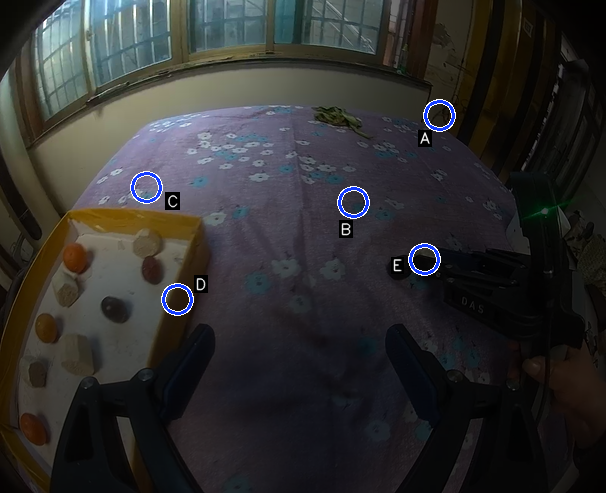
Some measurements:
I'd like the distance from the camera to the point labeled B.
~0.272 m

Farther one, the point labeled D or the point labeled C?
The point labeled C

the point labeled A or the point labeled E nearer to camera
The point labeled E

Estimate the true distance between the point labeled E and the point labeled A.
~1.437 m

